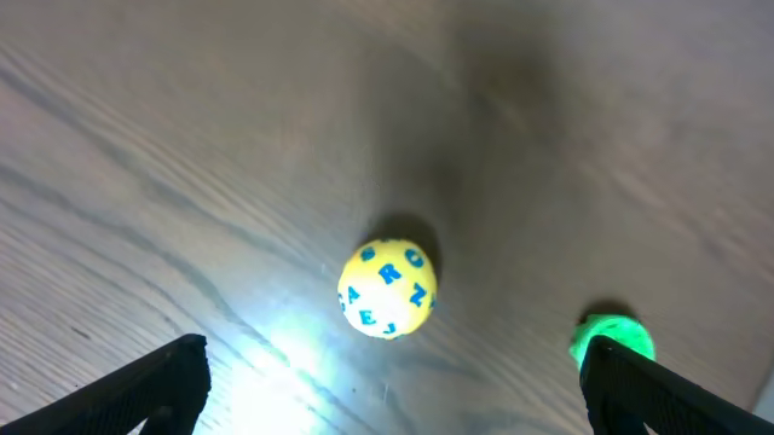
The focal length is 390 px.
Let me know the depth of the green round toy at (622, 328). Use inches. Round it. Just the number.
11
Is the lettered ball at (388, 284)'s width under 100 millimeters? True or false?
True
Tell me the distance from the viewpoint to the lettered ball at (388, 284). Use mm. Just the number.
238
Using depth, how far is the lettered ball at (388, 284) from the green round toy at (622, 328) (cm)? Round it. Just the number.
18
